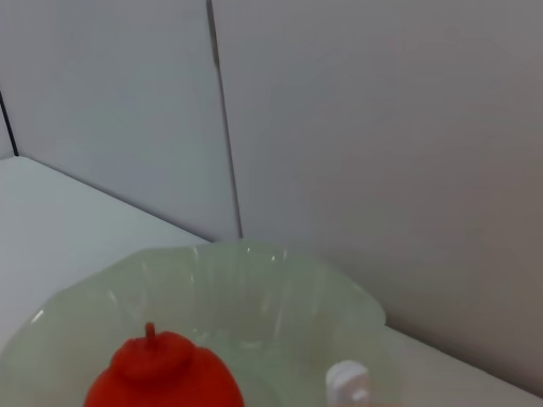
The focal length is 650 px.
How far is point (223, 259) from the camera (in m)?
0.447
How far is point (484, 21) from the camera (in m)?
0.311
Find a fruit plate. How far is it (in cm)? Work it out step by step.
Location: (280, 315)
Endpoints: (25, 324), (384, 324)
Size in the image = 384 - 25 = 359 px
True size ~ 20.9 cm
Depth = focal length * true size / size in the image = 650 * 20.9 / 359 = 37.8 cm
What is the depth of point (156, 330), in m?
0.426
